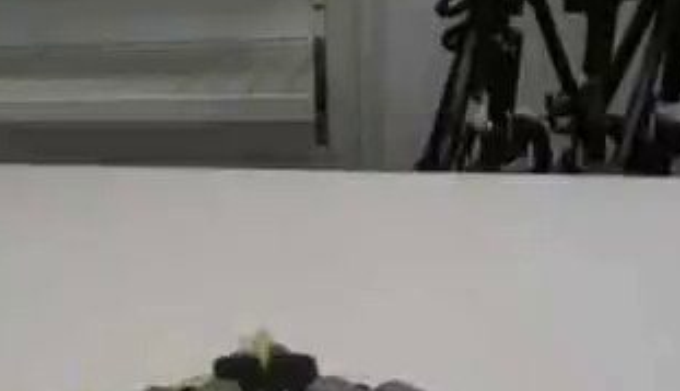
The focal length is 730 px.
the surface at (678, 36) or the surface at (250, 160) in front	the surface at (678, 36)
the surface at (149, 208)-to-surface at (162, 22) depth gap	855 mm
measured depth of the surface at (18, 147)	1542 mm
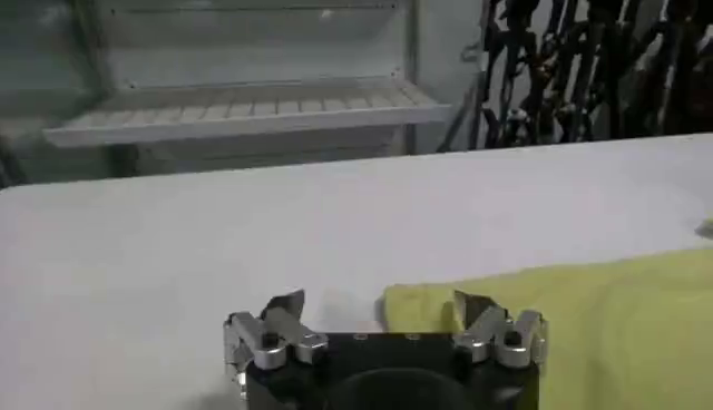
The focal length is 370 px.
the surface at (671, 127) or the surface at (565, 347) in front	the surface at (565, 347)
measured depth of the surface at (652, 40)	1158 mm
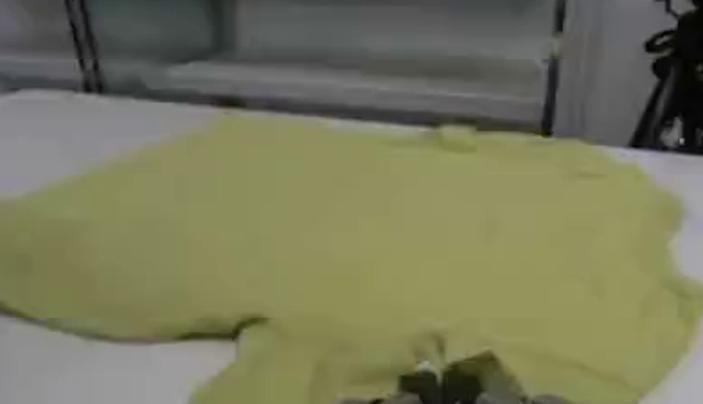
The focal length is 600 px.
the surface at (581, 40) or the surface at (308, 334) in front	the surface at (308, 334)
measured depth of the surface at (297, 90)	1265 mm
